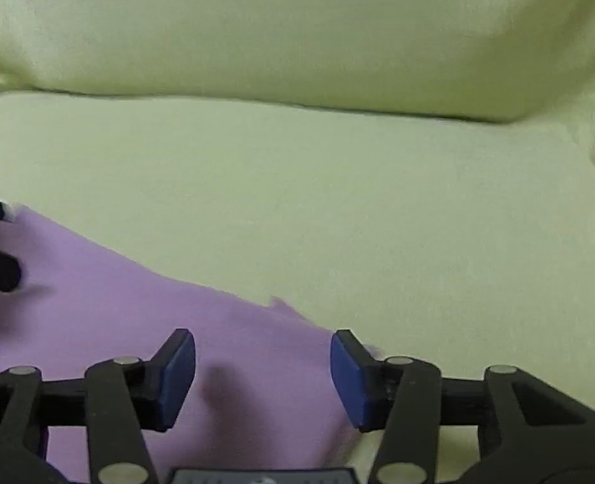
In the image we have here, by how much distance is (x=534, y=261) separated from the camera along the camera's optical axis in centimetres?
25.5

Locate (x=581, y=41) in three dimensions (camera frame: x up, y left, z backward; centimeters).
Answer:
(17.9, -26.6, -35.2)

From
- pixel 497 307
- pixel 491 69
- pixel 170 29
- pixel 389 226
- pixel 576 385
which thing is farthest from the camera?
pixel 170 29

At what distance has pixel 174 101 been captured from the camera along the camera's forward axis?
1.678ft

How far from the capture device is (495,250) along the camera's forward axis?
26.6 centimetres

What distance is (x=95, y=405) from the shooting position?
0.08 meters

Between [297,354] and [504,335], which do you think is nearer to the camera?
[297,354]

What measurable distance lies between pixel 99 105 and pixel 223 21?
19.5 cm

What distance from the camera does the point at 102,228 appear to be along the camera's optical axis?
0.966 feet

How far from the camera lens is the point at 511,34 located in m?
0.37

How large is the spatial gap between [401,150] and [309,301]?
0.642ft

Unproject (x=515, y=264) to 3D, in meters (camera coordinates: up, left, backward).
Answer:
(-0.014, -0.126, -0.254)

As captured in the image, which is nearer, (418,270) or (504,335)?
(504,335)

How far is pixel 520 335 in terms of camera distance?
0.21 metres

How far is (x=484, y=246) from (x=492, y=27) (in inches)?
8.76

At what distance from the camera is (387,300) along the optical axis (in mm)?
235

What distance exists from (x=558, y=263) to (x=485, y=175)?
0.11 meters

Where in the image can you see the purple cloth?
(95, 321)
